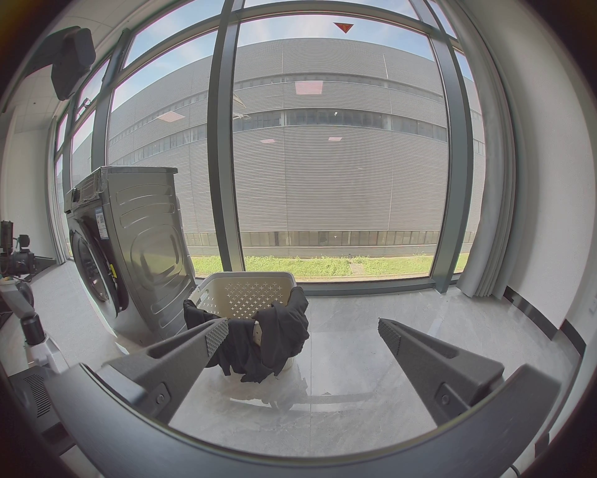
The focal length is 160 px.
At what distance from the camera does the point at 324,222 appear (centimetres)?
96.8

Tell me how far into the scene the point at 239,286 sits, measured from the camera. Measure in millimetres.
680

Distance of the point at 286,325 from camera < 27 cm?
No

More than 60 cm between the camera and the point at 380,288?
Yes

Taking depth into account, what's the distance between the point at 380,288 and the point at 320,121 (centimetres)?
111.0

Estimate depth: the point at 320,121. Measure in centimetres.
78.1

